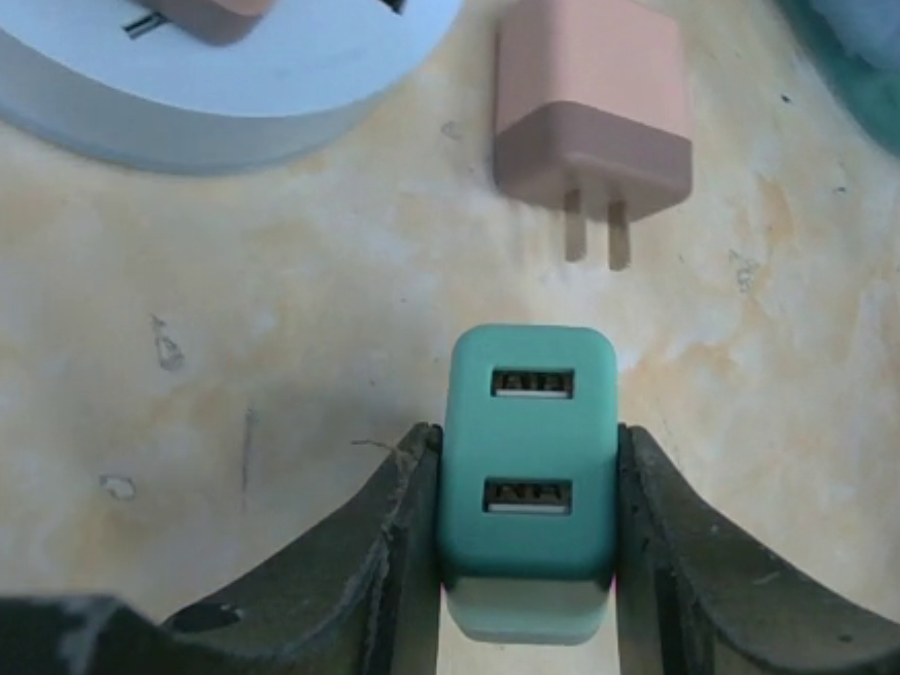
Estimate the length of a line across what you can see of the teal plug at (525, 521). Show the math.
Real size: about 5.1 cm
Opposite edges: (523, 643), (530, 326)
Apparent size = sqrt((530 - 523)^2 + (643 - 326)^2) = 317 px
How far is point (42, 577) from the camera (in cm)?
14.0
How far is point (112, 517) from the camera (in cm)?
14.7
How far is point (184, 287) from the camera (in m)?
0.16
